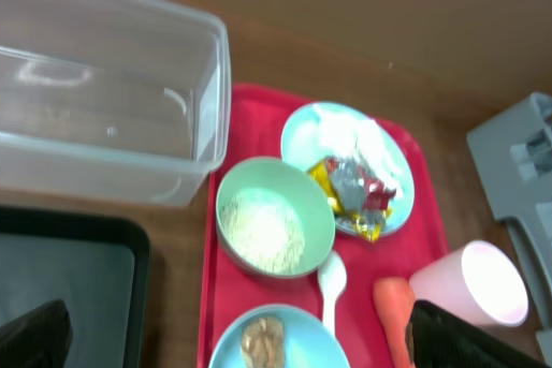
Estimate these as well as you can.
Which way should a virtual pan shift the view, left or right, so that the orange carrot drifts toward the edge?
left
If someone wants the gripper to touch the pink cup, which way, left or right, should they move it in the camera's view?
right
